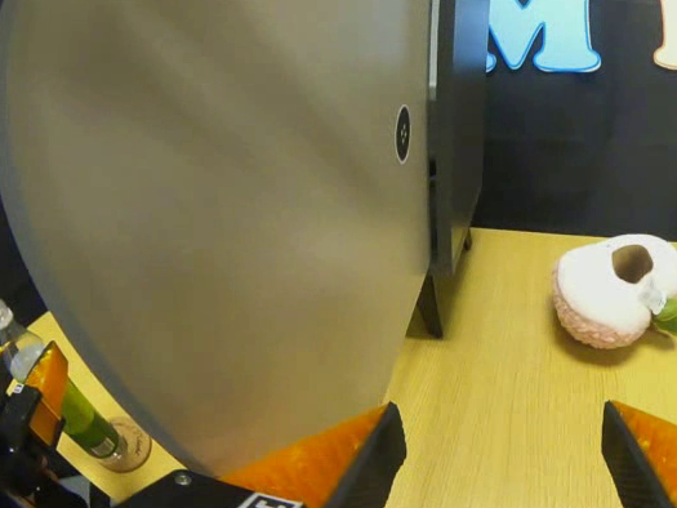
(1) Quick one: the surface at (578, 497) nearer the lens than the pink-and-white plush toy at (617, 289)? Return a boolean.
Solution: True
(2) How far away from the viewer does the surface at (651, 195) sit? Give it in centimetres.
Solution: The camera is 67.1 cm from the surface at (651, 195).
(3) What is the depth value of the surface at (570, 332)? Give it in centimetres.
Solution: Roughly 40.2 cm from the viewpoint.
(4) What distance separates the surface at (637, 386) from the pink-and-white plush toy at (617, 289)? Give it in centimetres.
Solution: About 13.1 cm, straight-line.
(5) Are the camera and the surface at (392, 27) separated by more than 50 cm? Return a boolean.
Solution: False
